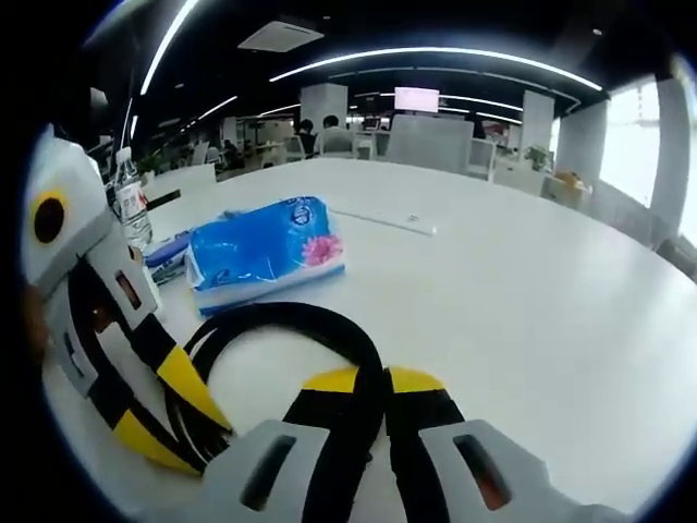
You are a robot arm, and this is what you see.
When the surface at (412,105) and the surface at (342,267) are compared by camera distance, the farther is the surface at (412,105).
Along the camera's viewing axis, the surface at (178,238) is 24.6 centimeters out.
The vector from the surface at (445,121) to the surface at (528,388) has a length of 129.3 centimeters.
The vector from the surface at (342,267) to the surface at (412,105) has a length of 334.1 centimeters.
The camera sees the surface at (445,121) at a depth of 102.4 centimeters.
